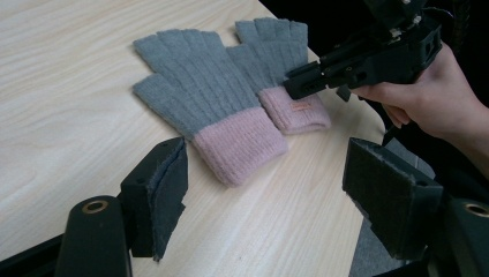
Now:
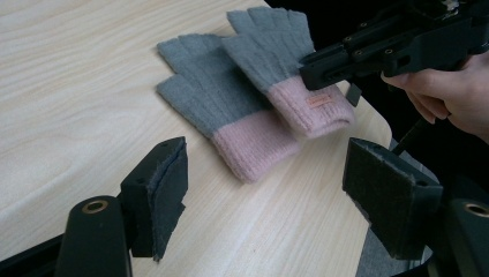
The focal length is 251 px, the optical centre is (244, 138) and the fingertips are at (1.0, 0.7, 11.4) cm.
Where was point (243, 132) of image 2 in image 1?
[226, 133]
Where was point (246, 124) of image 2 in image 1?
[229, 124]
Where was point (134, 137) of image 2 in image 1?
[108, 142]
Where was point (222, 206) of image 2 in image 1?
[205, 211]
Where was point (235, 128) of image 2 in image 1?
[218, 129]
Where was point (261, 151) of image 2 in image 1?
[245, 153]
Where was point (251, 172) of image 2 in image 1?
[235, 176]
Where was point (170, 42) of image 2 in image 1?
[147, 39]
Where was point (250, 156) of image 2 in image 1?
[234, 158]
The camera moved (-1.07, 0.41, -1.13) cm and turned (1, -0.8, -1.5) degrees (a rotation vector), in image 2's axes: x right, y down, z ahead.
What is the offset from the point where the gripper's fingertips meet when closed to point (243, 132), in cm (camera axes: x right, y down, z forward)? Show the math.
Match in image 1: (226, 133)
Lens distortion: small
Corrected for the turn = (226, 133) rotated by (-1, 0.8, 1.5) degrees = (230, 137)
Disparity in x = 230 - 243 = -13 px
Pixels from centre = 230 - 244 = -14 px
Depth = (focal length · move right - pixels from centre · move ahead) / disparity = (251 · (-1.07) - (-14) · (-1.13)) / (-13) = (-268.57 - 15.82) / (-13) = -284.39 / (-13) = 21.9 cm
Right of the camera = (x - centre x) · depth / focal length = (243 - 244) · 21.9 / 251 = -0.1 cm
Down from the camera = (y - centre y) · depth / focal length = (132 - 138) · 21.9 / 251 = -0.5 cm
Offset = (right, down, depth) - fingertips = (-0.1, -0.5, 21.9) - (1.0, 0.7, 11.4) = (-1.1, -1.2, 10.5) cm
Would closing now pinch that exact spot? no
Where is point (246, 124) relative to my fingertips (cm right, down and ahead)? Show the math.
Match in image 1: (229, 124)
Lens distortion: small
Corrected for the turn = (229, 124) rotated by (-1, 0.8, 1.5) degrees = (233, 128)
Disparity in x = 233 - 246 = -13 px
Pixels from centre = 233 - 244 = -11 px
Depth = (focal length · move right - pixels from centre · move ahead) / disparity = (251 · (-1.07) - (-11) · (-1.13)) / (-13) = (-268.57 - 12.43) / (-13) = -281 / (-13) = 21.6 cm
Right of the camera = (x - centre x) · depth / focal length = (246 - 244) · 21.6 / 251 = 0.2 cm
Down from the camera = (y - centre y) · depth / focal length = (124 - 138) · 21.6 / 251 = -1.2 cm
Offset = (right, down, depth) - fingertips = (0.2, -1.2, 21.6) - (1.0, 0.7, 11.4) = (-0.8, -1.9, 10.2) cm
Would closing now pinch that exact spot? no
